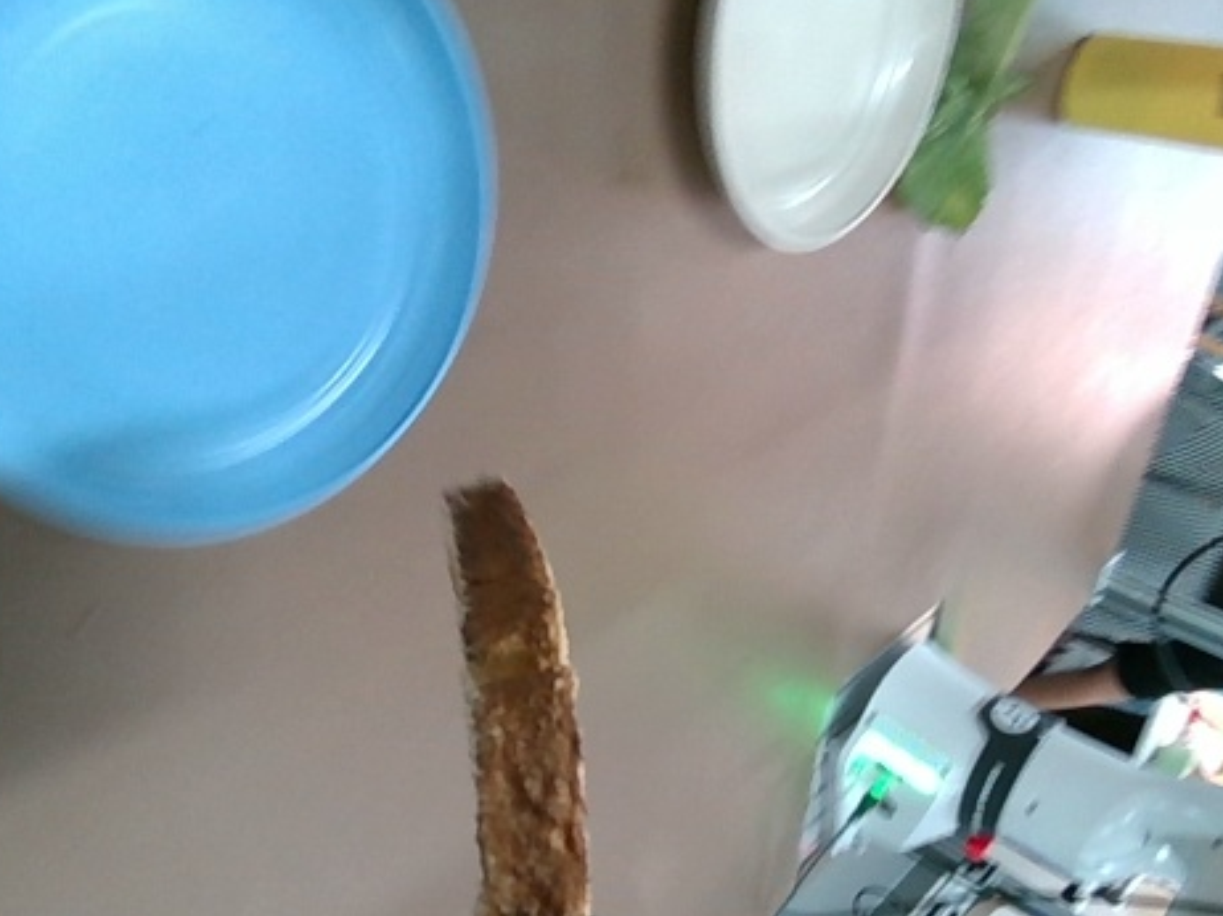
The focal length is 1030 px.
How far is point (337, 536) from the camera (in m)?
0.419
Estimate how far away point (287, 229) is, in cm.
34.1
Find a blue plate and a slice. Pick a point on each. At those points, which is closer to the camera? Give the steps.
Blue plate: pixel (152, 229), depth ≈ 31.1 cm
Slice: pixel (520, 732), depth ≈ 14.0 cm
Compare the depths: 14.0 < 31.1
Closer: slice
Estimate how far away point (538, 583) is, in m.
0.149
